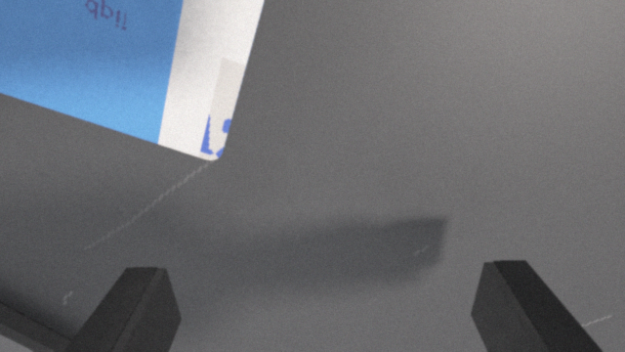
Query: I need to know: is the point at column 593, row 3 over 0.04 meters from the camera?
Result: Yes.
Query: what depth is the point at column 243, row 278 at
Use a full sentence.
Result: Seen from the camera, the point at column 243, row 278 lies at a depth of 0.108 meters.
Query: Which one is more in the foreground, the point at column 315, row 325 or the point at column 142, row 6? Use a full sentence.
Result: In the depth comparison of the point at column 315, row 325 and the point at column 142, row 6, the closer one is the point at column 142, row 6.
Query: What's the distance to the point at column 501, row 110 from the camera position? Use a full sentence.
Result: Looking through the camera, the point at column 501, row 110 is about 0.082 meters away.
